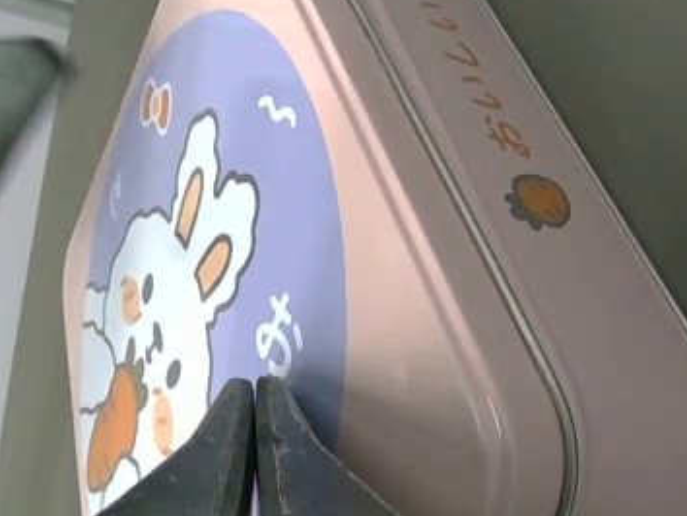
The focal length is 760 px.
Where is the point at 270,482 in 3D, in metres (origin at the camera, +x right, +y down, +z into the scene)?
(-0.009, 0.028, 0.093)

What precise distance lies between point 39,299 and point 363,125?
0.52m

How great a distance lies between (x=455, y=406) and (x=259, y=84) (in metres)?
0.09

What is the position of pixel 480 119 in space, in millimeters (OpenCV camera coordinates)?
(27, -28, 156)

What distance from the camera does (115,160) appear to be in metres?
0.24

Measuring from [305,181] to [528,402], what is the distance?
62mm

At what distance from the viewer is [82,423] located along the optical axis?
0.25 metres

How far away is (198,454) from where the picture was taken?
0.10 metres

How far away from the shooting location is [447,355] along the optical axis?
11.2 centimetres

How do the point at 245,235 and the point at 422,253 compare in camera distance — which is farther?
the point at 245,235

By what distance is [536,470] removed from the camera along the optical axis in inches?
4.04

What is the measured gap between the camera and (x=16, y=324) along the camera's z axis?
708mm

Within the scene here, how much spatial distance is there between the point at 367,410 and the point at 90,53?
1.636 feet

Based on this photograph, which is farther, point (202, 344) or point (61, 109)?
point (61, 109)

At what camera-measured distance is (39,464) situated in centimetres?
52.5

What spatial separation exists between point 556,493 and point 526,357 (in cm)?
2.0

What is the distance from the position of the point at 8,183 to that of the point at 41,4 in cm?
16.3

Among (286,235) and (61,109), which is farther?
(61,109)

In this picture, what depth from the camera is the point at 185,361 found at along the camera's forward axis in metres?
0.18

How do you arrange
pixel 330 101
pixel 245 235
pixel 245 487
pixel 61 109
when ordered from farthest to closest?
pixel 61 109
pixel 245 235
pixel 330 101
pixel 245 487

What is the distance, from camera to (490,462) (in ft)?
0.34

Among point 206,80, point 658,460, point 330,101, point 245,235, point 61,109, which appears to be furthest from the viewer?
point 61,109

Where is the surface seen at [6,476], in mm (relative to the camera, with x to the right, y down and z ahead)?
(-285, 185, 613)
